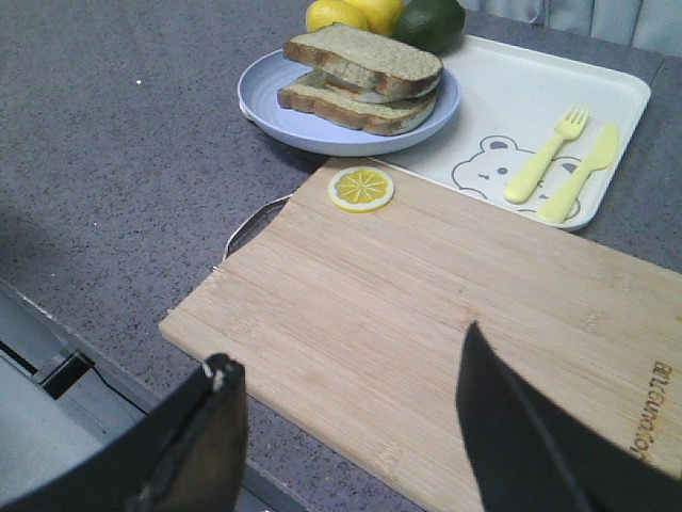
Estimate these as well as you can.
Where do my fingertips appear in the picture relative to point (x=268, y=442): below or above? Above.
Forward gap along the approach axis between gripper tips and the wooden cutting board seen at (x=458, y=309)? 23.8 centimetres.
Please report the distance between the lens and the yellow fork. 50.0 centimetres.
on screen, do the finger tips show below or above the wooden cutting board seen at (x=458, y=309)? Below.
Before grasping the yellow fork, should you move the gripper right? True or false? True.
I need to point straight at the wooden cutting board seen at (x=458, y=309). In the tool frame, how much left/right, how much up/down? Right: 8.2 centimetres; down: 10.5 centimetres.
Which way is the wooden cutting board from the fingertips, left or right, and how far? Right: 8.2 centimetres.
